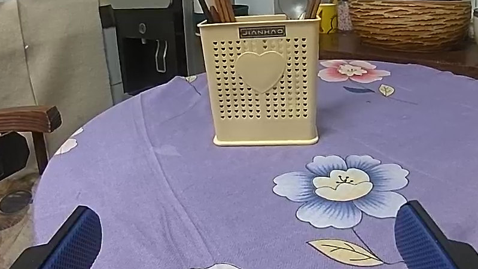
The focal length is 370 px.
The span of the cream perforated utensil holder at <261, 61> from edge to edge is 12.8 cm.
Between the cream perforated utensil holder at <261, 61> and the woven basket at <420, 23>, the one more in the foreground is the cream perforated utensil holder.
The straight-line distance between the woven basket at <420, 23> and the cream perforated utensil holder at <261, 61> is 63.7 cm.
